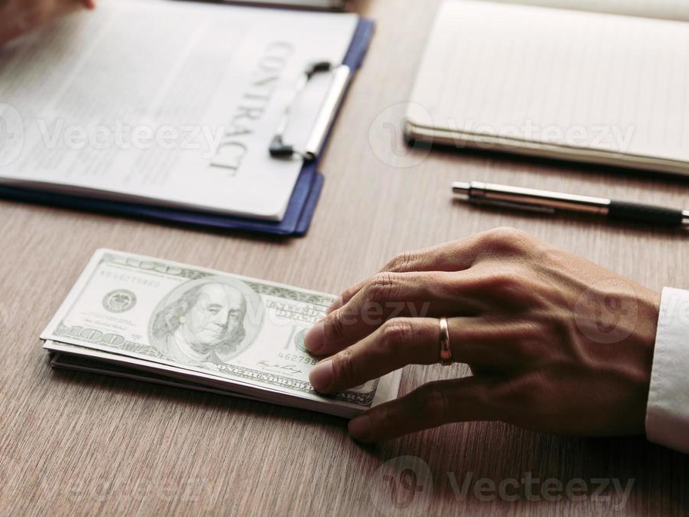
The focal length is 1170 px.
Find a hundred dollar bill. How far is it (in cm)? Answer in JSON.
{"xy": [198, 331], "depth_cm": 50.8}
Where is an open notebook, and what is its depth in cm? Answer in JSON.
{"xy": [613, 58], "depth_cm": 62.3}
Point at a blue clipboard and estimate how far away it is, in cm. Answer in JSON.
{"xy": [133, 209], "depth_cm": 57.3}
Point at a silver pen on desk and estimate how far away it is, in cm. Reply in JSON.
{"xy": [580, 206], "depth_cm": 55.3}
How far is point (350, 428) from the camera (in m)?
0.472
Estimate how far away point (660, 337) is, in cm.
47.9
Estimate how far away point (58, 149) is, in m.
0.605
